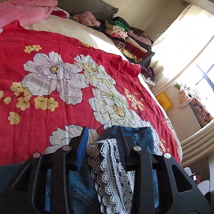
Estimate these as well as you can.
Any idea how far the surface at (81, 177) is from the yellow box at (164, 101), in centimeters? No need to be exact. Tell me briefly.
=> Close to 170 cm.
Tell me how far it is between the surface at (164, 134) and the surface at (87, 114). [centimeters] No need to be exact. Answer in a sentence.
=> My estimate is 34 cm.
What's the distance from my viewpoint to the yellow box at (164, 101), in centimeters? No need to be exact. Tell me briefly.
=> Estimated at 148 cm.
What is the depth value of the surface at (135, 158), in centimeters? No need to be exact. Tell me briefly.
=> 7 cm, roughly.
